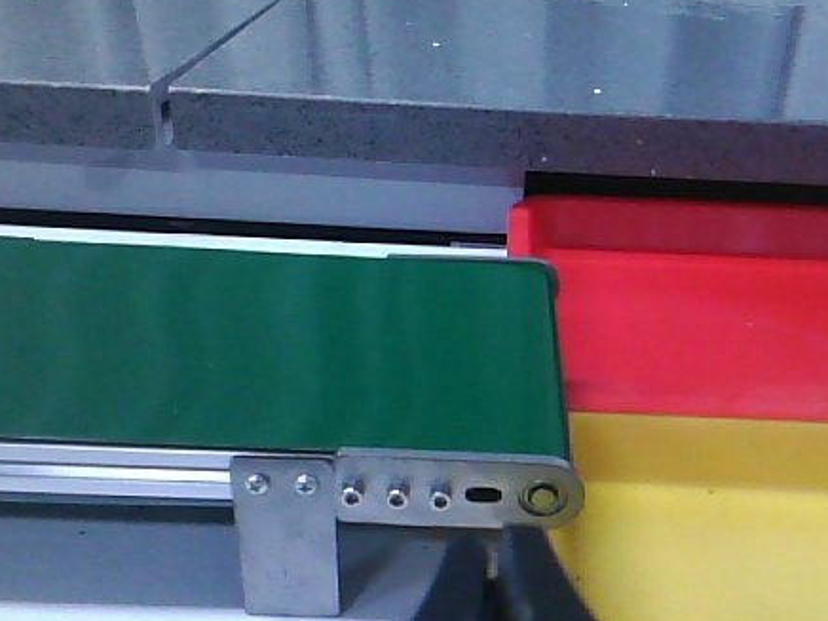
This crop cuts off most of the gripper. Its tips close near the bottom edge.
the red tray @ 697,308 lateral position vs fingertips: right: 0.114 meters
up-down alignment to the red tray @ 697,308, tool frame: down: 0.099 meters
